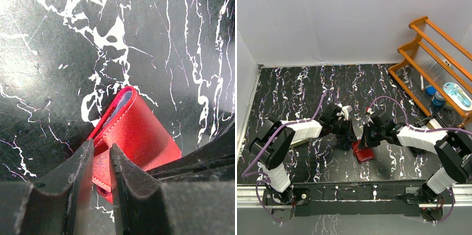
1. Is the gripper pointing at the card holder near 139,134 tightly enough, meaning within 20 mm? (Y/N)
N.
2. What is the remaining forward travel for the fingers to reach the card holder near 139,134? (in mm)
Looks like 16 mm.
